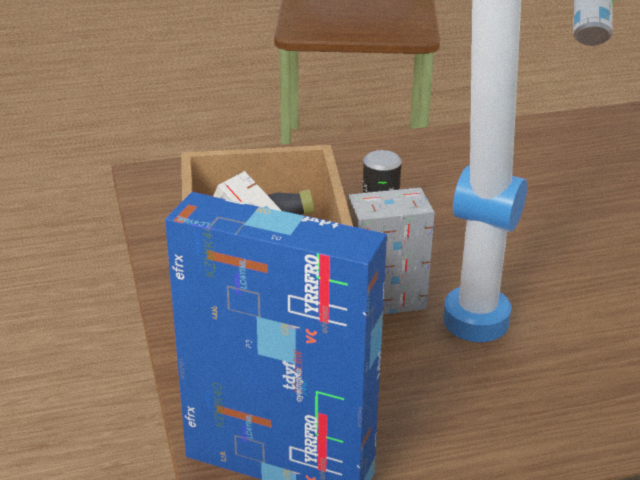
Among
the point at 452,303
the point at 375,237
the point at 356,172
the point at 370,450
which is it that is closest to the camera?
the point at 375,237

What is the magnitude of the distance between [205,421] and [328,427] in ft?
0.48

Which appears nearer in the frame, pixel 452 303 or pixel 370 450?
pixel 370 450

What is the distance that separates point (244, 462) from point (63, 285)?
5.175 feet

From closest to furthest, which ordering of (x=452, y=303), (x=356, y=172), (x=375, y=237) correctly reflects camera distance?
(x=375, y=237)
(x=452, y=303)
(x=356, y=172)

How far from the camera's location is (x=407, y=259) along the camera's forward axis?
1324 millimetres

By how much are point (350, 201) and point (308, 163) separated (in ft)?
0.37

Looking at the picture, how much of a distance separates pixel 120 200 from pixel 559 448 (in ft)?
2.56

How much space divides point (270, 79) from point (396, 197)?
2353mm

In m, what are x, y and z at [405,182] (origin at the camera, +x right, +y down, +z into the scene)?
(0.136, -0.091, 1.653)

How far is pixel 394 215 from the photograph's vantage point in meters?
1.28

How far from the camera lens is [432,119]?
3359 millimetres

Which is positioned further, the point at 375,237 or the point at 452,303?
the point at 452,303

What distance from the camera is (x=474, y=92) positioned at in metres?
1.12

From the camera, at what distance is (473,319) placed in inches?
51.30

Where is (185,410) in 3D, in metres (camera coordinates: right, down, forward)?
(-0.143, 0.182, 1.108)

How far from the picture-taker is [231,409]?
1081mm

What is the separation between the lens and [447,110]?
11.202ft

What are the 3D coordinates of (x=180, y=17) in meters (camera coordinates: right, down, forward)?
(-0.547, -0.872, 4.072)

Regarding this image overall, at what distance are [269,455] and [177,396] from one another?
183 millimetres

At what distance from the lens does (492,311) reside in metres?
1.32

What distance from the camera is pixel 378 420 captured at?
1200mm
